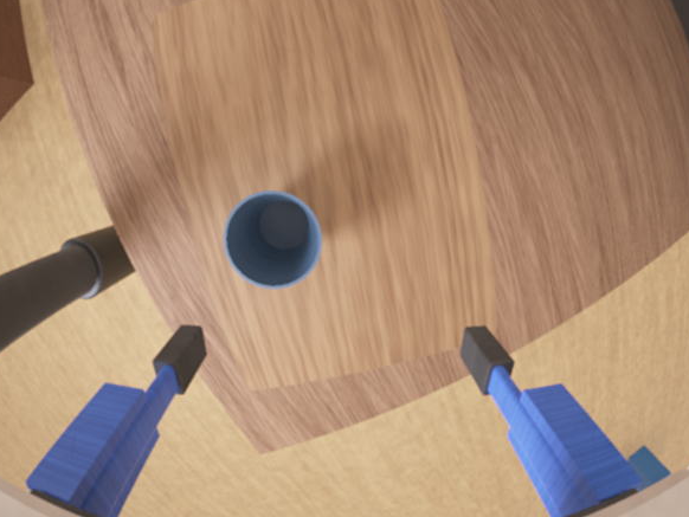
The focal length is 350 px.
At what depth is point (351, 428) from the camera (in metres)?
1.565

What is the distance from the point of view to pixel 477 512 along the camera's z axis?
1842 millimetres

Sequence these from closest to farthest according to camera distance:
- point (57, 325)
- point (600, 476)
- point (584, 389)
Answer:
point (600, 476) < point (57, 325) < point (584, 389)

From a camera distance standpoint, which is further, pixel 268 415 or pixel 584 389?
pixel 584 389

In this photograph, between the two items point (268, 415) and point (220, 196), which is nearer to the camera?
point (220, 196)

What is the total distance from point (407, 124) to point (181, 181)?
281 mm

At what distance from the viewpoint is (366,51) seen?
362mm

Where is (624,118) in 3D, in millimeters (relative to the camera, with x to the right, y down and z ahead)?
(434, -214, 391)

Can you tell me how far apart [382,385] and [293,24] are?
48.7cm

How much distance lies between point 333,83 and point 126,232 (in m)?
0.325

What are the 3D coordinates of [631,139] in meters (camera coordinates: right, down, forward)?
(0.452, -0.185, 0.399)

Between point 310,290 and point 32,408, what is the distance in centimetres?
247.6

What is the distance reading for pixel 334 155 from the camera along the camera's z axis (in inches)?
15.45

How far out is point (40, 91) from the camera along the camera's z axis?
3.552ft

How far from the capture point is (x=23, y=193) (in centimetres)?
119.6

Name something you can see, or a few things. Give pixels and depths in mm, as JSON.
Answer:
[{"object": "cup", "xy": [272, 239], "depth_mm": 409}]

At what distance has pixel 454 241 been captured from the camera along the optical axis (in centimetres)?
42.5

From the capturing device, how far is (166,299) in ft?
1.400
